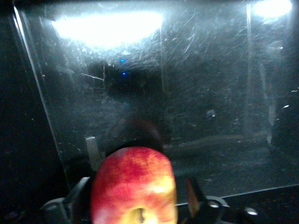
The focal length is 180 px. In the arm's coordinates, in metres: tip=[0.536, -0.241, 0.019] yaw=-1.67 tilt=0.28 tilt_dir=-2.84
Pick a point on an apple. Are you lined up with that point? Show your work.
Apple: pixel (134, 187)
Where the gripper would land: (139, 182)
Gap right in the image ≈ -0.005 m
Gap up in the image ≈ 0.020 m (as if seen from straight overhead; perspective puts the point's pixel below the landing spot)
Image right, in the arm's axes = (cos(yaw), sin(yaw)) = (cos(-1.67), sin(-1.67)) = (-0.099, -0.995)
Image up, in the arm's axes = (-sin(yaw), cos(yaw)) = (0.995, -0.099)
Move = gap right · image right + gap up · image up = -0.005 · (-0.099, -0.995) + 0.020 · (0.995, -0.099) = (0.020, 0.003) m
Target = tip + move = (0.536, -0.241) + (0.020, 0.003) = (0.556, -0.238) m
Distance to move = √(0.020² + 0.003²) = 0.02022 m
Lined up (within 0.02 m)? 0.02022 ≥ 0.02, so no
